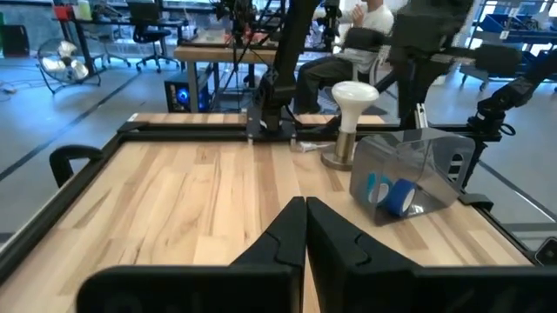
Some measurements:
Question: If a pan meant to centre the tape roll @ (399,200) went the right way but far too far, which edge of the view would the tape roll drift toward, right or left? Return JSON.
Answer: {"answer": "left"}

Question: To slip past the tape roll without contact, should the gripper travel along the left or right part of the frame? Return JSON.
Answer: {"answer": "left"}

